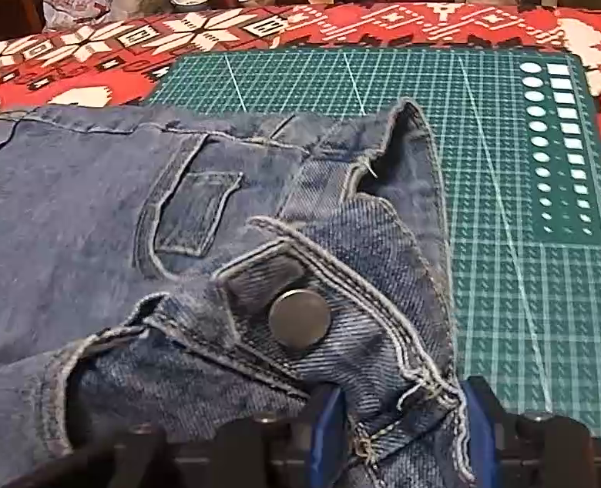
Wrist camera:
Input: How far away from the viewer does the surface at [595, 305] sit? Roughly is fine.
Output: roughly 21 centimeters
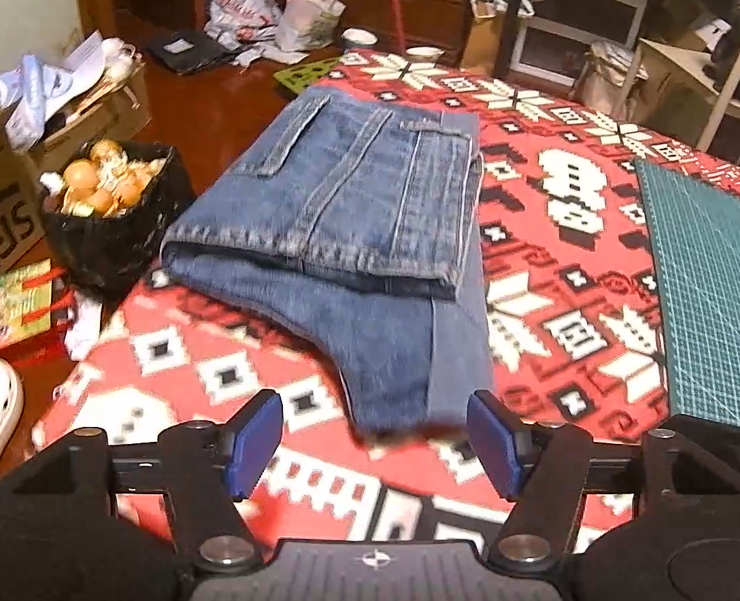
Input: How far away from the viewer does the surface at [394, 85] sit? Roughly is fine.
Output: roughly 51 centimeters
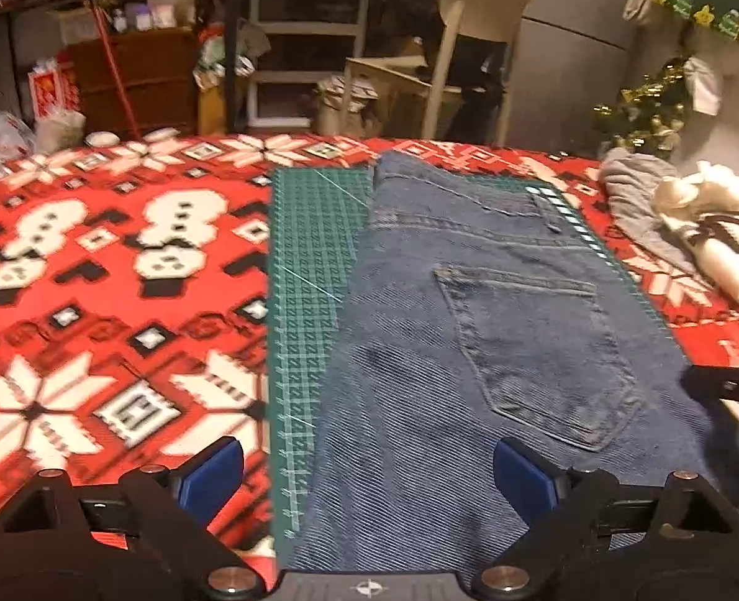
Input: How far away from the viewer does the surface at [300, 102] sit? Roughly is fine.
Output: roughly 179 centimeters
